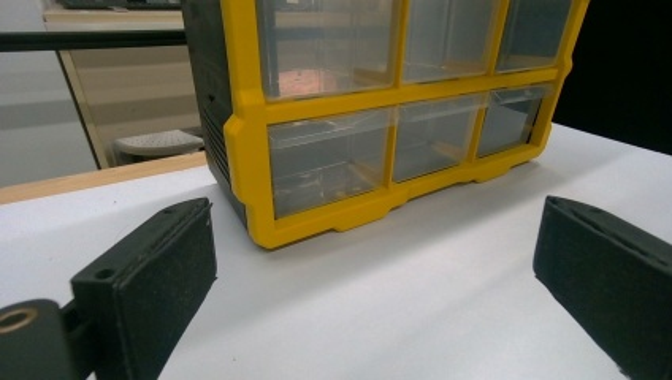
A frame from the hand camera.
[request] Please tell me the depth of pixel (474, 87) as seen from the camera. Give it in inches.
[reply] about 13.1 in
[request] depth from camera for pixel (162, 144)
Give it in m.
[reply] about 1.189 m
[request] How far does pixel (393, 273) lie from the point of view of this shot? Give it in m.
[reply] about 0.267 m
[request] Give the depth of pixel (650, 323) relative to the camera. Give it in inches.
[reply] about 2.5 in
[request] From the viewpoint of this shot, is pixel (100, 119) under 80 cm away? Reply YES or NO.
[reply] NO
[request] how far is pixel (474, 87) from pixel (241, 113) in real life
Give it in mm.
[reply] about 231 mm
